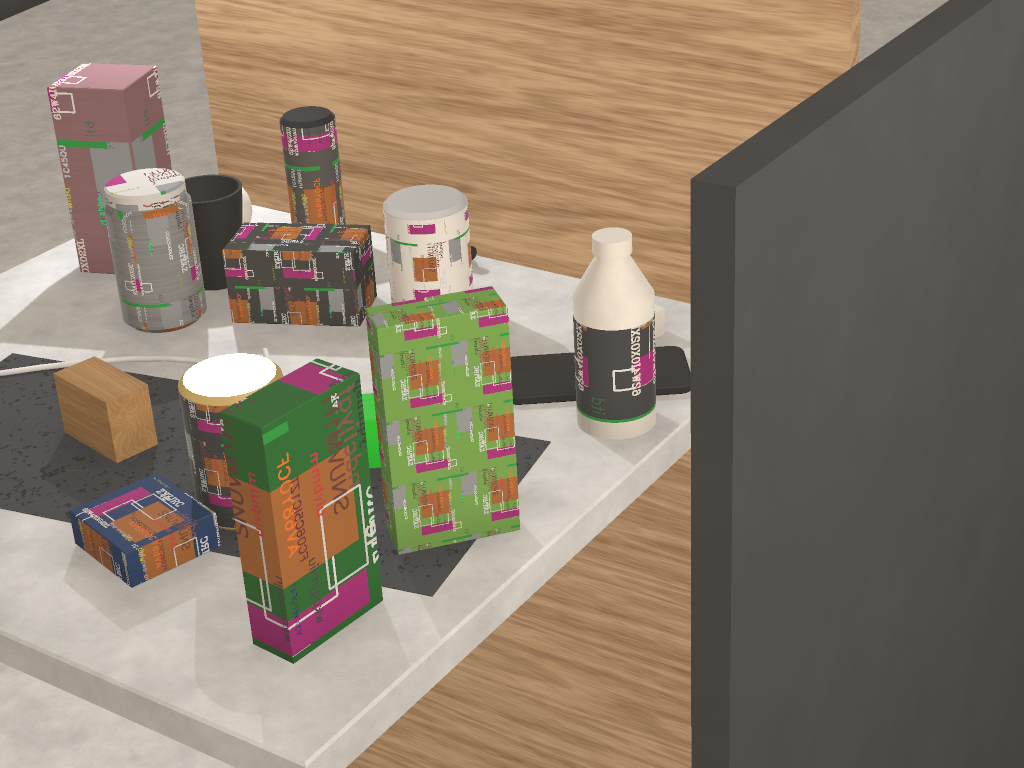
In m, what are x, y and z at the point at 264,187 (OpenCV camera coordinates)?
(-0.271, -0.216, 1.895)

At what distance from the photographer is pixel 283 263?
151.8 centimetres

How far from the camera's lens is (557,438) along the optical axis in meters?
1.343

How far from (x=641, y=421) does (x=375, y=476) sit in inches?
8.25

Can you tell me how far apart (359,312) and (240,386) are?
1.096 feet

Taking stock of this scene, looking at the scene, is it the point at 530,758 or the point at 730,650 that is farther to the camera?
the point at 530,758

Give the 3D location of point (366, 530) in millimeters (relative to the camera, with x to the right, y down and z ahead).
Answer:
(-95, 96, 1126)

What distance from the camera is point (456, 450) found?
3.883ft

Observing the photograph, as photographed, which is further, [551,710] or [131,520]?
[551,710]

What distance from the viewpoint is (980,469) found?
1052 millimetres

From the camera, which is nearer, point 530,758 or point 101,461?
point 101,461

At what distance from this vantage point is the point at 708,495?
2.441ft

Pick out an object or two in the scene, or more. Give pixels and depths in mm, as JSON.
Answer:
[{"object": "can", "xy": [427, 242], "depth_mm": 1481}]

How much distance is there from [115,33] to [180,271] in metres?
4.089

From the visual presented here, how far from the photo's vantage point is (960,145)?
2.901 feet

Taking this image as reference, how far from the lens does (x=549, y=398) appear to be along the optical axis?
139.0cm

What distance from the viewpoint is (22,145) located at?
4.498 meters

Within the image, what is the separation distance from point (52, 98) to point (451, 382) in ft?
2.075
